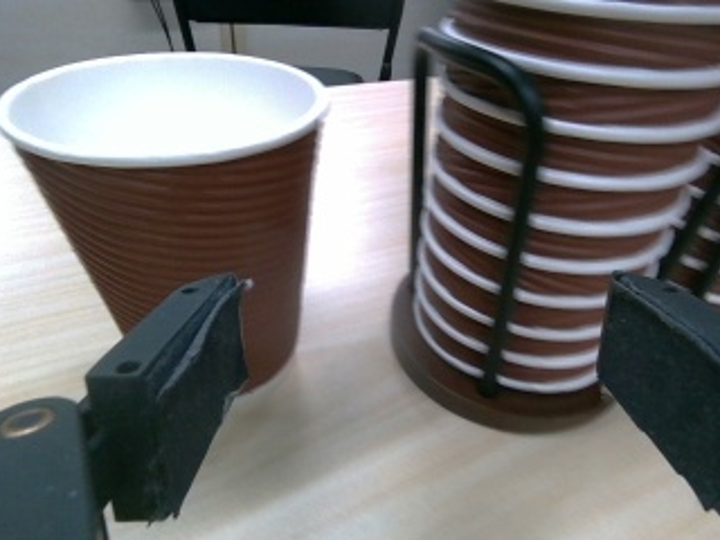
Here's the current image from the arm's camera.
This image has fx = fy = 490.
Please tell me the depth of the spot at pixel <455, 239> as seen from the camera. I need it in cm. Leave out the unit.
Answer:
17
Compare the depth of the spot at pixel <14, 248> and the single cup at <167, 203>; which is closer to the camera?
Answer:
single cup at <167, 203>
So how far away from us is the spot at pixel <363, 298> in this picture in cm? Leave out the unit.
Answer:
24
Is the distance from the camera to the spot at pixel <534, 329> greater than the distance to the spot at pixel <545, 230>?
Answer:
Yes
i need the depth for the spot at pixel <604, 394>
I need it in cm. Leave out the unit.
Answer:
19
How far back from the lens is the spot at pixel <574, 363> in cm? Leave out the unit.
Answer:
18
